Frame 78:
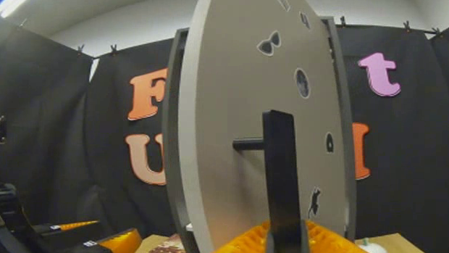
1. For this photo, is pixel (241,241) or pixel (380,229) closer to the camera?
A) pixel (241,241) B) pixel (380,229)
A
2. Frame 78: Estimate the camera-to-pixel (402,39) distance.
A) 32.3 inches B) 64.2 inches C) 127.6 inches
A
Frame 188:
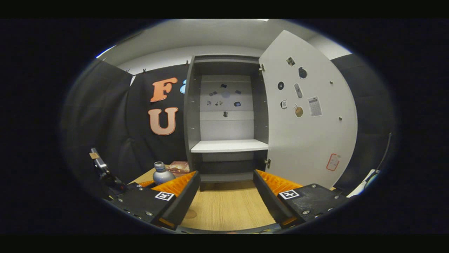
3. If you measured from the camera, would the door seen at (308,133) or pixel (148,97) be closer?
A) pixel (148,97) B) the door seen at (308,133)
B
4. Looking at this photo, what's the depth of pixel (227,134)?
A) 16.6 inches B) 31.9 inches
B
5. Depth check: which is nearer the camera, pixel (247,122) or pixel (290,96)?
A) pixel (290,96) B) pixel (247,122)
A
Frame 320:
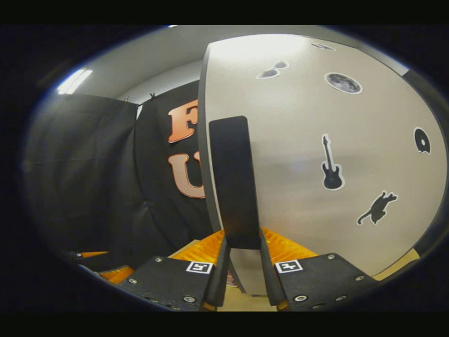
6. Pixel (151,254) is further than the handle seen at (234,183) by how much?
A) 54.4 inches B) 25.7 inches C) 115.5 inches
B
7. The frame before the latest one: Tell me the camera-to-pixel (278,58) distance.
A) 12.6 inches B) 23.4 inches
A
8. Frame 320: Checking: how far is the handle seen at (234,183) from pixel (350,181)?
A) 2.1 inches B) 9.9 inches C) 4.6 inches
C
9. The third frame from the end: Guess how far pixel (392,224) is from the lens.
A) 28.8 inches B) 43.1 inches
A
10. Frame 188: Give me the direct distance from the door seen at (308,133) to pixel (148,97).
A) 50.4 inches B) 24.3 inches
A
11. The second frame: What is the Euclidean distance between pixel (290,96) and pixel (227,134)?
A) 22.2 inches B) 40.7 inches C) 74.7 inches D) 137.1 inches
A
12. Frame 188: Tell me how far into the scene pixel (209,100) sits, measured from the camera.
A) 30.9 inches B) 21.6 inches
A
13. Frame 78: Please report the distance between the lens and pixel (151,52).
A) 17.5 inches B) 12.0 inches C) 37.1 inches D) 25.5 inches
C
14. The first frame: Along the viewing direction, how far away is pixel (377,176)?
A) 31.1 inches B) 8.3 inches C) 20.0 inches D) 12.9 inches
A
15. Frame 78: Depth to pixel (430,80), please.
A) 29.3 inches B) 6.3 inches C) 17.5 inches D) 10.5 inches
A
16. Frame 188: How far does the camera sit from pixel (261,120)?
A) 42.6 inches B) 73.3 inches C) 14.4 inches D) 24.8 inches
D
